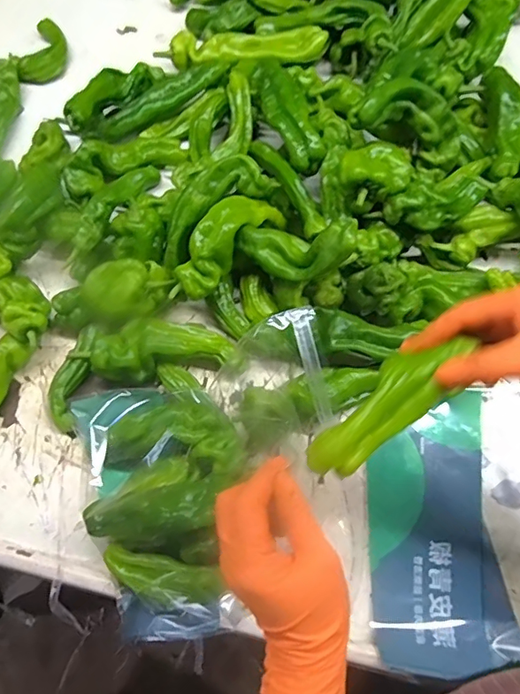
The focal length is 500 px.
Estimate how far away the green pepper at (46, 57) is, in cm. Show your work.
Opposite edges: (42, 19), (42, 85)
True span: about 8.7 cm
Span in pixels = 85 - 19 = 66 px
Depth = focal length * true span / span in pixels = 500 * 8.7 / 66 = 65.9 cm
